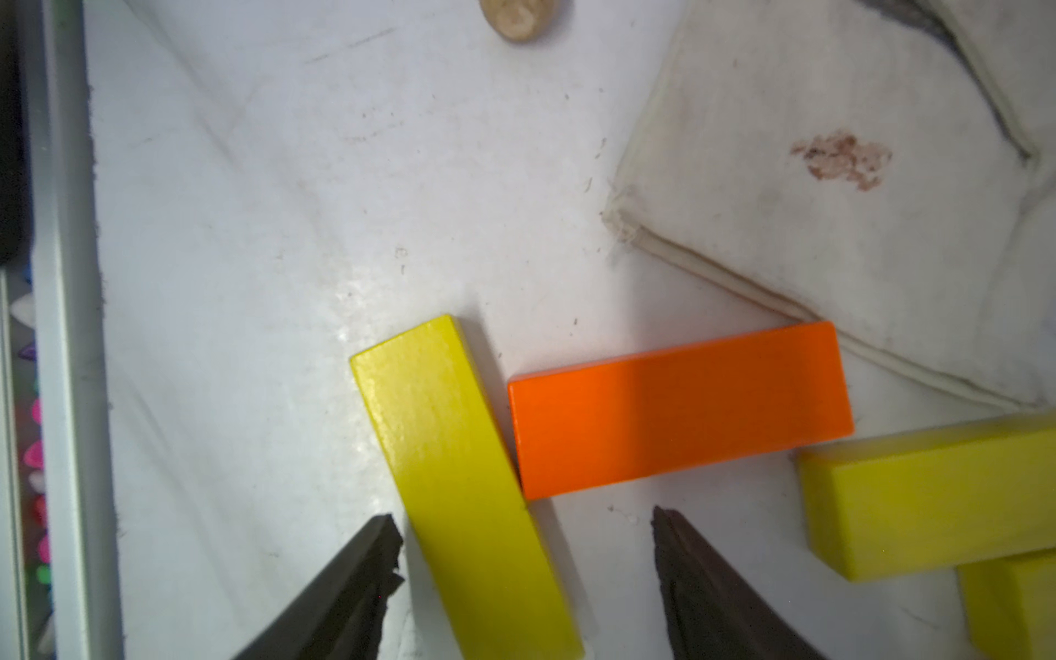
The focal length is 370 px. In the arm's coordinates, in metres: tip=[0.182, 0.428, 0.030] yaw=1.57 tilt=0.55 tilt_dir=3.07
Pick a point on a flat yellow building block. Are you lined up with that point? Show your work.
Flat yellow building block: at (457, 474)
Spot straight below the gripper: (524, 533)
Offset right in the picture ≈ -0.018 m
Offset up in the picture ≈ 0.014 m
Picture right, in the arm's axes = (cos(yaw), sin(yaw)) = (cos(1.57), sin(1.57)) = (0.001, 1.000)
Picture up, in the arm's axes = (-sin(yaw), cos(yaw)) = (-1.000, 0.001)
Move = offset right × picture right + offset up × picture up = -0.018 × (0.001, 1.000) + 0.014 × (-1.000, 0.001) = (-0.014, -0.018) m
New position = tip + move = (0.182, 0.428) + (-0.014, -0.018) = (0.168, 0.410) m
Length of the move = √((-0.014)² + (-0.018)²) = 0.023 m
Lined up (within 0.02 m)? 0.023 ≥ 0.02, so no
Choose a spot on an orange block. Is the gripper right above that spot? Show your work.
Orange block: at (678, 406)
Spot straight below the gripper: (524, 533)
Offset right in the picture ≈ 0.041 m
Offset up in the picture ≈ 0.031 m
Picture right, in the arm's axes = (cos(yaw), sin(yaw)) = (cos(1.57), sin(1.57)) = (0.001, 1.000)
Picture up, in the arm's axes = (-sin(yaw), cos(yaw)) = (-1.000, 0.001)
Move = offset right × picture right + offset up × picture up = 0.041 × (0.001, 1.000) + 0.031 × (-1.000, 0.001) = (-0.031, 0.041) m
New position = tip + move = (0.182, 0.428) + (-0.031, 0.041) = (0.151, 0.469) m
Length of the move = √((-0.031)² + 0.041²) = 0.051 m
Lined up (within 0.02 m)? 0.051 ≥ 0.02, so no
